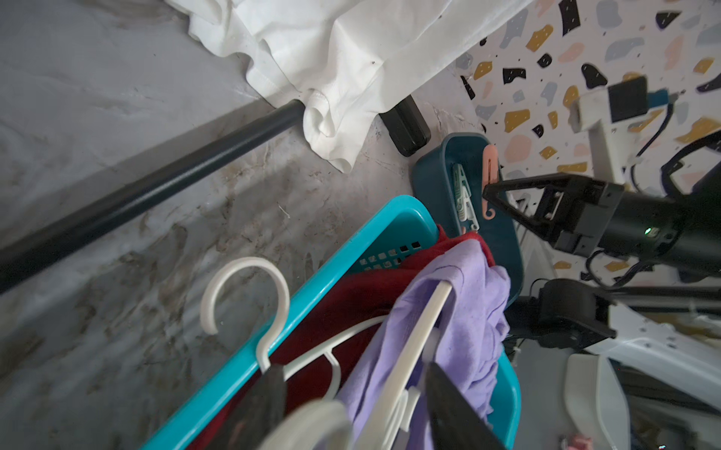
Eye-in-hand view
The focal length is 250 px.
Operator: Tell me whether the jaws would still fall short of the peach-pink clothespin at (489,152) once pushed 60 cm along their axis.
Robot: No
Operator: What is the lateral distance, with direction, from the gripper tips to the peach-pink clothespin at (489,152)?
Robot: 6.5 in to the right
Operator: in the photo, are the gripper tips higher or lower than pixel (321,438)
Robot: Higher
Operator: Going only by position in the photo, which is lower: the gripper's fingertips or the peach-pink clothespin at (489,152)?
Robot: The gripper's fingertips
